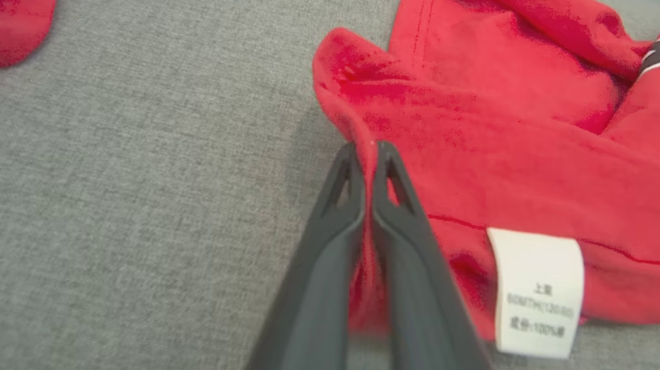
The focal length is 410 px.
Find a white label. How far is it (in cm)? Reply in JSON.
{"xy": [539, 258], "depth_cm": 11.1}
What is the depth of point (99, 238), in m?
0.108
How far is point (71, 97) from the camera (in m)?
0.132
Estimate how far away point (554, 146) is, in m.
0.133
